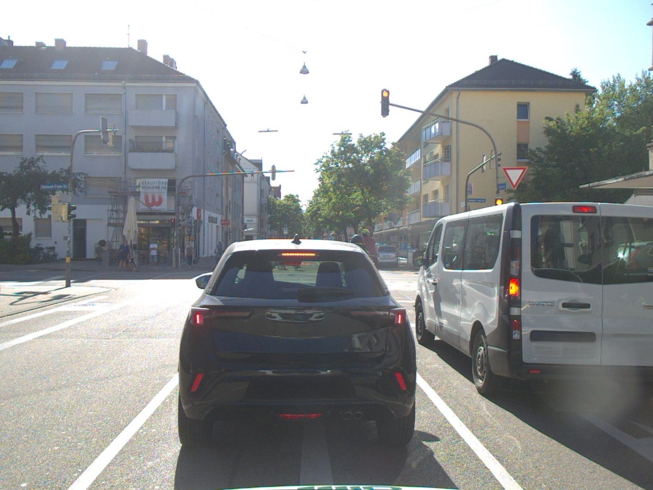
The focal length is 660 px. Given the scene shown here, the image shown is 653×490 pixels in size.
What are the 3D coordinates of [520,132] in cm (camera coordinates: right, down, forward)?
(1389, -773, 4747)

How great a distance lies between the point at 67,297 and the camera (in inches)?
723

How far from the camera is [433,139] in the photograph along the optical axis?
49592 millimetres

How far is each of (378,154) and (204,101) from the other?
14453mm

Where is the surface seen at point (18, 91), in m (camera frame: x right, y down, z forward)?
(-21.79, -10.34, 46.13)

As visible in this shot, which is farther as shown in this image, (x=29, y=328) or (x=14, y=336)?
(x=29, y=328)

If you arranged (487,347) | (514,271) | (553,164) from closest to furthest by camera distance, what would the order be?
(514,271)
(487,347)
(553,164)

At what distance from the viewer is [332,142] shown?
57.8 m

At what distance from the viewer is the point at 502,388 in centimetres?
680

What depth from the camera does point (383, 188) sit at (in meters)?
56.8

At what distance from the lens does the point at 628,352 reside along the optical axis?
630 centimetres

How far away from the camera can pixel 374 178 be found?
52818mm

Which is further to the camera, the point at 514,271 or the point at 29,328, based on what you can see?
the point at 29,328

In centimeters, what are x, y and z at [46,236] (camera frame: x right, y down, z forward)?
(-1988, -58, 4644)

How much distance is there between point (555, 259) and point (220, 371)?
3.54 metres

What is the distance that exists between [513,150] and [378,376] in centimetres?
4530

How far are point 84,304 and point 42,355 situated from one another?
8236 mm

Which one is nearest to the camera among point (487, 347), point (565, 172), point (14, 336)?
point (487, 347)

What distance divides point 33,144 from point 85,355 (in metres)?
41.9

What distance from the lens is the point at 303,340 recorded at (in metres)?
4.52

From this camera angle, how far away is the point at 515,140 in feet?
156

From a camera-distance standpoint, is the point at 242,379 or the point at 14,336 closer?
the point at 242,379

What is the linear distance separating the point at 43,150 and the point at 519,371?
46342 mm
